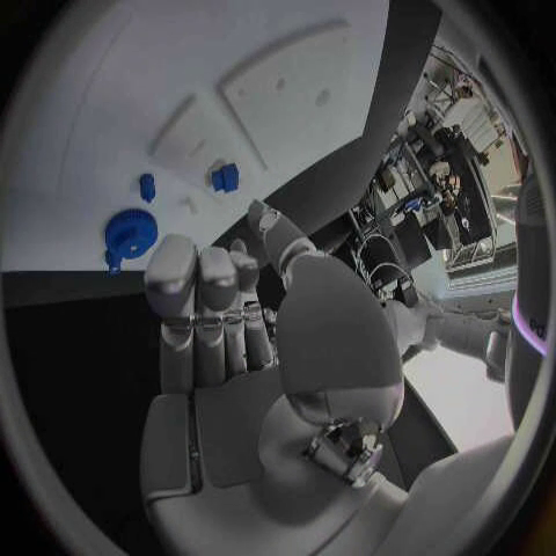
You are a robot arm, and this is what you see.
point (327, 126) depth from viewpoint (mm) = 143
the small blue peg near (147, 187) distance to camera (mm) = 94
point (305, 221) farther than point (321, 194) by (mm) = 117
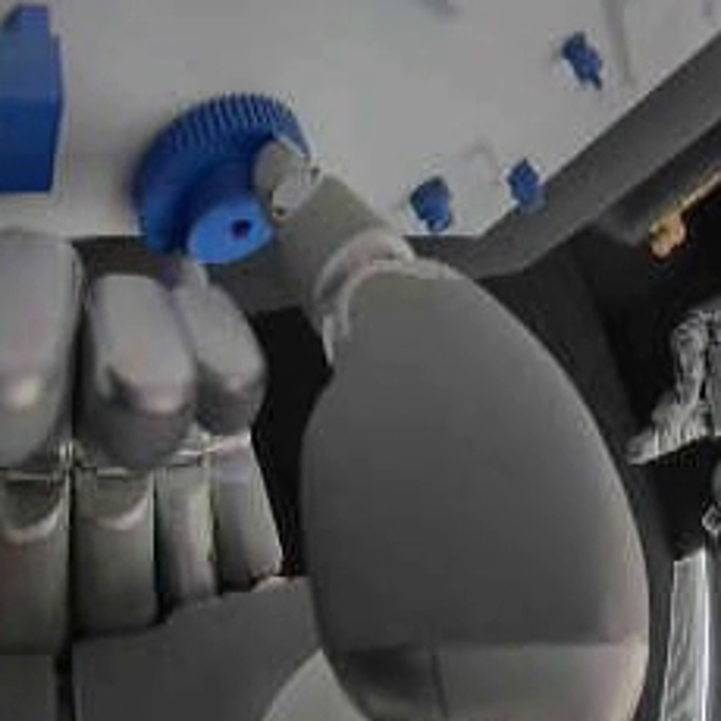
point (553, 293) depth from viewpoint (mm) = 1788
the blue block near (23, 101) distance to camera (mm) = 49
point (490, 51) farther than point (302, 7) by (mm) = 51
